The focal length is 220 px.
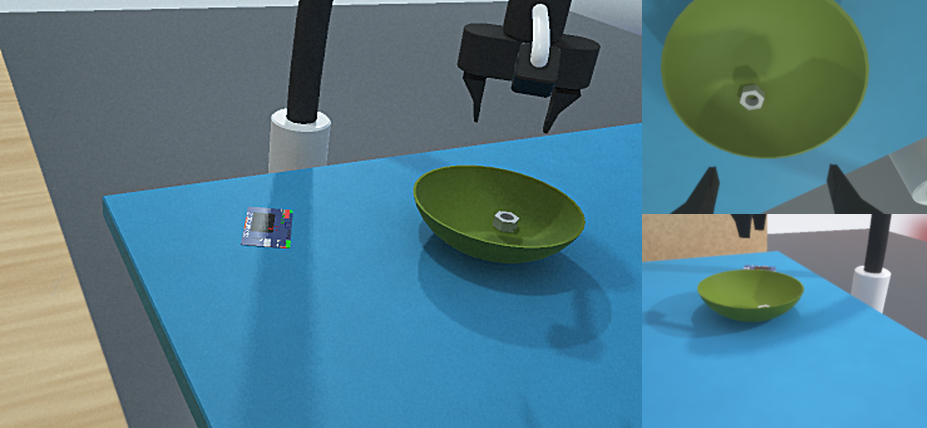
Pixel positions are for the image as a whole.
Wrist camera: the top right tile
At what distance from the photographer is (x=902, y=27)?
0.23 meters

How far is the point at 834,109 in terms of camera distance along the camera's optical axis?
0.25 metres

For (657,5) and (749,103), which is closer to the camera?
(657,5)

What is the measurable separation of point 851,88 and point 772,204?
11.85 inches

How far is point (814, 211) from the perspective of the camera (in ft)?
6.97

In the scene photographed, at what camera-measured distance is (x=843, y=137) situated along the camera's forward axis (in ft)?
1.07

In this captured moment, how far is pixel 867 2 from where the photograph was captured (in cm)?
21.7

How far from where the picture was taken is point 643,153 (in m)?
0.33

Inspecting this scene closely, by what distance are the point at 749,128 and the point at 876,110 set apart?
169 millimetres

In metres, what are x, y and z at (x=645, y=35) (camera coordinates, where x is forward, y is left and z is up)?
(0.222, 0.145, 0.075)

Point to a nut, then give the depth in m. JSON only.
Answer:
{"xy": [751, 102], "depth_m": 0.266}

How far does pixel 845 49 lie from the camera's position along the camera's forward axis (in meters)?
0.21

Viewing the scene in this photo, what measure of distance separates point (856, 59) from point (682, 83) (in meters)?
0.17

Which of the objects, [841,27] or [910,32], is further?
[910,32]

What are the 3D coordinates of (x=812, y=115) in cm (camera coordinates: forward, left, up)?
(26.9, -3.4, -1.0)

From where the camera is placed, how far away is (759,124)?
0.28 m

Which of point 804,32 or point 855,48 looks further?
point 804,32

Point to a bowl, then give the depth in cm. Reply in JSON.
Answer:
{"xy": [773, 56], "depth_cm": 24.1}

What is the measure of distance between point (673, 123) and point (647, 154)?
8.4 cm
